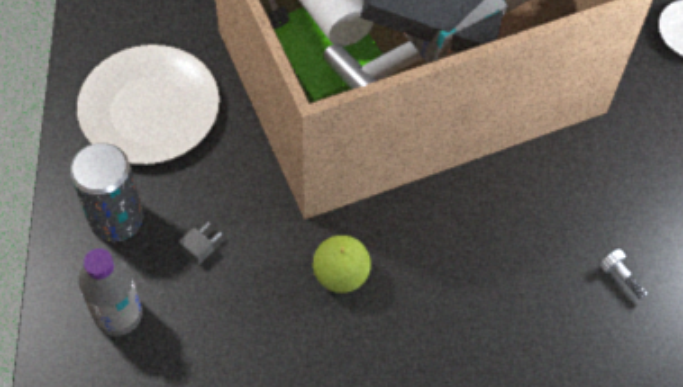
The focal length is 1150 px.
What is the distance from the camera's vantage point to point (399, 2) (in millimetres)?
1261

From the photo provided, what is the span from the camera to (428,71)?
119.6 cm

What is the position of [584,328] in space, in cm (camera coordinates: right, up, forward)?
(27.1, -15.1, 129.6)

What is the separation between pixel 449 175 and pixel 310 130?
0.26 meters

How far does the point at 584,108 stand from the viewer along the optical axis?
4.615ft

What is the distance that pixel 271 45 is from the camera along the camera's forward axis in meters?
1.21

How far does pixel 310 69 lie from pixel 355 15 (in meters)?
0.09

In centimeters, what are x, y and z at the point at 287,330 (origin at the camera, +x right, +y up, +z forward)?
(-6.1, -15.4, 128.7)

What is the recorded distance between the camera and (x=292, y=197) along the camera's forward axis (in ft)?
4.50

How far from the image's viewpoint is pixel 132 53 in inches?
57.10

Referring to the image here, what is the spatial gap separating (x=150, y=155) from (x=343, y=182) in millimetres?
243

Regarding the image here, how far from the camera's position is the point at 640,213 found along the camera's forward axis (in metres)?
1.37

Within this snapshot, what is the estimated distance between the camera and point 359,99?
118.2cm
